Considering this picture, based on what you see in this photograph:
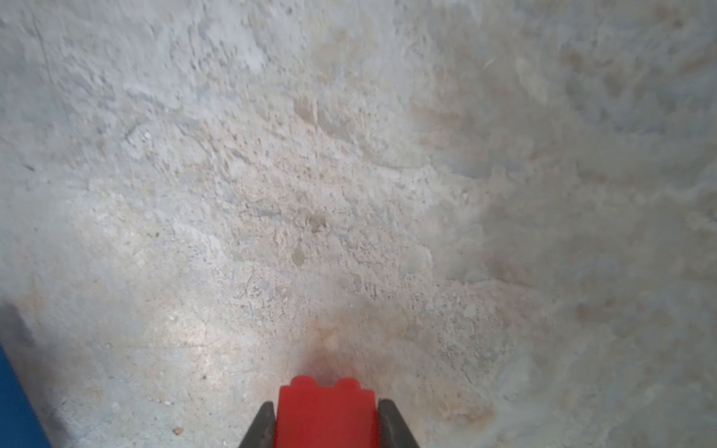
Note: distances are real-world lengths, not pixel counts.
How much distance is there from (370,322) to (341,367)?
0.067 ft

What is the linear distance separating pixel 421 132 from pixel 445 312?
0.07 meters

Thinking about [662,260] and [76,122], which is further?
[662,260]

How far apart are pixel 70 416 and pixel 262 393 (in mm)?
73

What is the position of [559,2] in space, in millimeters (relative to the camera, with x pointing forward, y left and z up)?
(112, -66, 69)

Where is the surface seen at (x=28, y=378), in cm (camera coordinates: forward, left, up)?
(9.0, 12.0, -5.2)

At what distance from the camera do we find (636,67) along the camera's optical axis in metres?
0.12

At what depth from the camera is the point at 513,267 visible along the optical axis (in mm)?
122

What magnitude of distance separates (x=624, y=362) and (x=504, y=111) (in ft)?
0.39

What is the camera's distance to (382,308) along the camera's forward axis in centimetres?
11.3

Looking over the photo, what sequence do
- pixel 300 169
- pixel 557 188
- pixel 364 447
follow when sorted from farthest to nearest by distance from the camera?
pixel 557 188 > pixel 300 169 > pixel 364 447

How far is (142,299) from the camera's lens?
9.5 cm

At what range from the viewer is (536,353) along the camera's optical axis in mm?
130

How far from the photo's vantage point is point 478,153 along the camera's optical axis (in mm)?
113

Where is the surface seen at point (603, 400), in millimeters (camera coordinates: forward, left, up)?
(140, -110, -75)

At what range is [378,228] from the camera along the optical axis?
0.11 m

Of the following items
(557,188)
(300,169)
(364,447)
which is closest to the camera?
(364,447)

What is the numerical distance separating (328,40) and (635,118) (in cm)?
11.6

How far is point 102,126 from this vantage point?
3.42 inches

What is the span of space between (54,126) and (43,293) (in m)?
0.05

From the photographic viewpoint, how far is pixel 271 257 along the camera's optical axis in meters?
0.10

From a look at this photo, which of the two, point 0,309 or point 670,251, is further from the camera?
point 670,251

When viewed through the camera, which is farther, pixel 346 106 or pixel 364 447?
pixel 346 106
